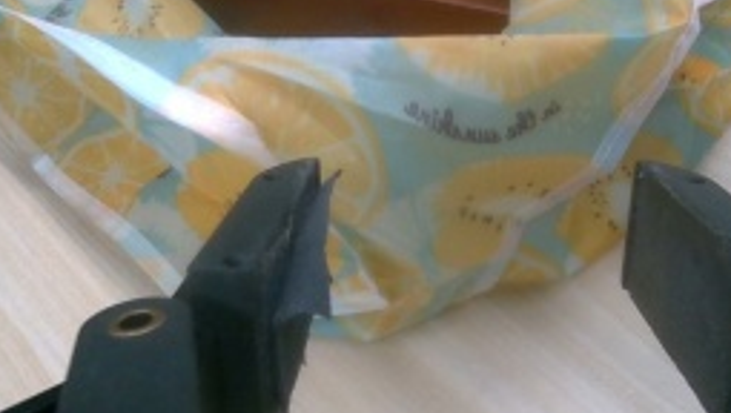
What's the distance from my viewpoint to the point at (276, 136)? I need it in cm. The camera is 13.5 centimetres from the point at (276, 136).
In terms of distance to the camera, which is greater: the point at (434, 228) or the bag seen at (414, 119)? The point at (434, 228) is the farther one.
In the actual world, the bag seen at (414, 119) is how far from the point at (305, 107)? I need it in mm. approx 24 millimetres
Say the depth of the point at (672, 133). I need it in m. Looks like 0.186 metres.
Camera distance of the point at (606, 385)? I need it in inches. It's roughly 7.1 inches from the lens.
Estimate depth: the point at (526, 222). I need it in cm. Depth: 16.2 centimetres.
